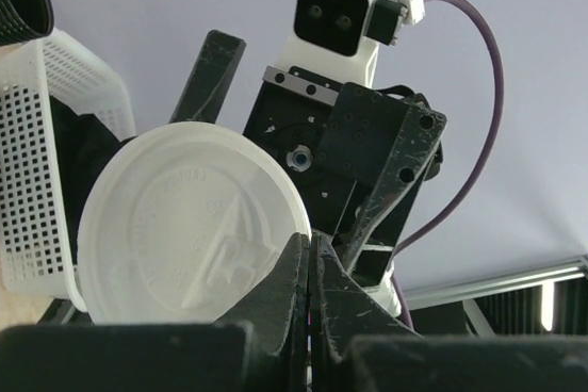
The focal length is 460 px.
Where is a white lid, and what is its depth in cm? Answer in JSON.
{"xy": [195, 213], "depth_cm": 15.8}
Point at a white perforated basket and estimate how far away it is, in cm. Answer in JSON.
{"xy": [32, 271], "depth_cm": 52.0}
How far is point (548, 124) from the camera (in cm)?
85.8
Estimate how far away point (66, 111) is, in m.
0.576
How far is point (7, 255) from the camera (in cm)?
53.1
